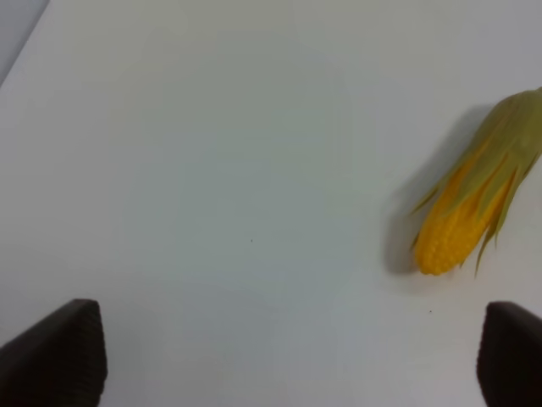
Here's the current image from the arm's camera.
**Question:** Does the direction the gripper faces take it within 2 in of the corn at pixel [478, 188]?
Options: Yes | No
**Answer:** No

**Question:** how far ahead of the gripper tips is the corn at pixel [478, 188] along its axis
Options: 30.9 in | 16.8 in | 9.1 in | 4.9 in
**Answer:** 9.1 in

